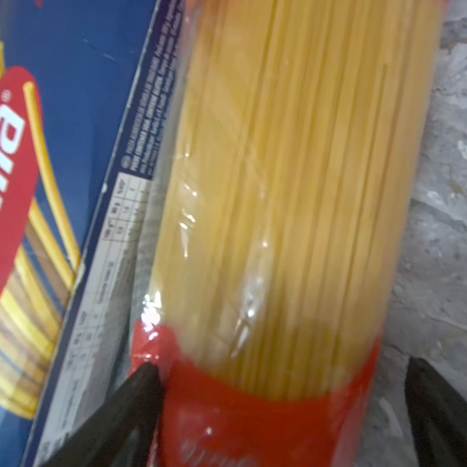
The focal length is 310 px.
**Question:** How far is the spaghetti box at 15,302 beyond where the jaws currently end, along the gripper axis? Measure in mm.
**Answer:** 5 millimetres

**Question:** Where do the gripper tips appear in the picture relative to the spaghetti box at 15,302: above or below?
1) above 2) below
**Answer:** 2)

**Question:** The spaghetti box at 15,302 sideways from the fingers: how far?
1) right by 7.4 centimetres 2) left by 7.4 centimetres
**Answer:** 2)

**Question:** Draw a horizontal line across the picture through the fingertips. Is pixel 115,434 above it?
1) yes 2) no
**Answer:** 2)

